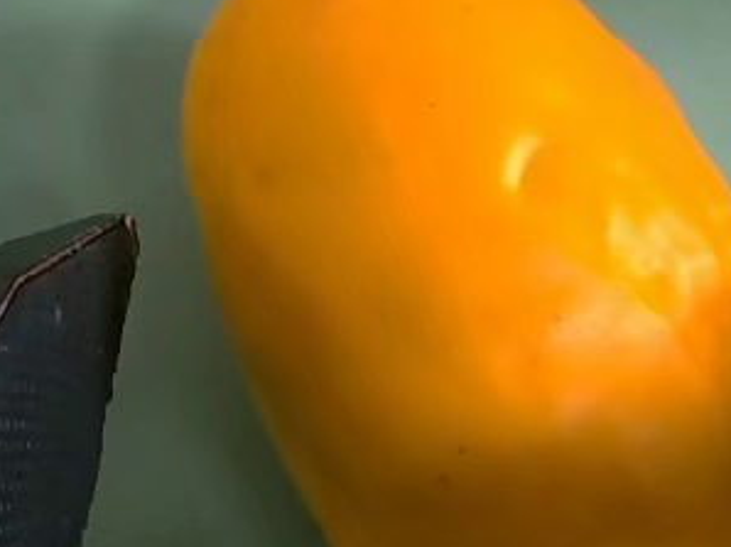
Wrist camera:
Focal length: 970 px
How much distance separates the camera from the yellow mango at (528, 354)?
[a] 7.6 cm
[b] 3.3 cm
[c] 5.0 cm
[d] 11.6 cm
a
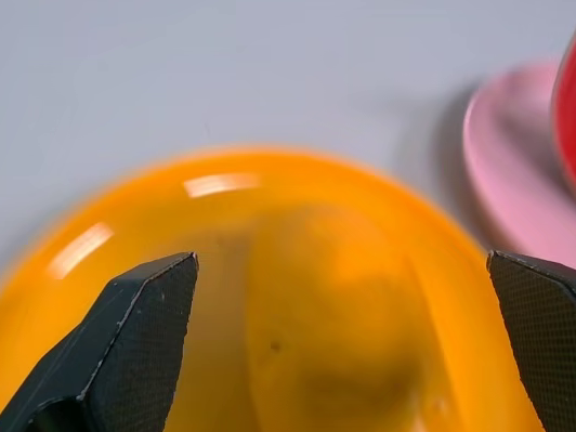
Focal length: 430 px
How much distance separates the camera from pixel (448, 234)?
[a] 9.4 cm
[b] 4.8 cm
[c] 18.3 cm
c
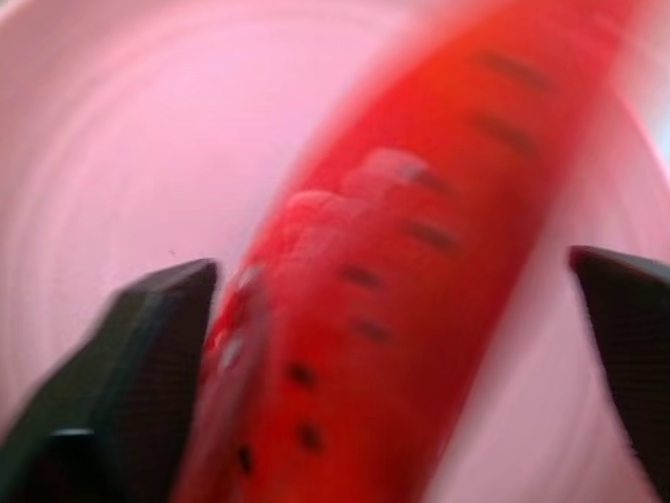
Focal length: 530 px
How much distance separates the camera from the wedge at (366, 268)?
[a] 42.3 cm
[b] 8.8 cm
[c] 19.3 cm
b
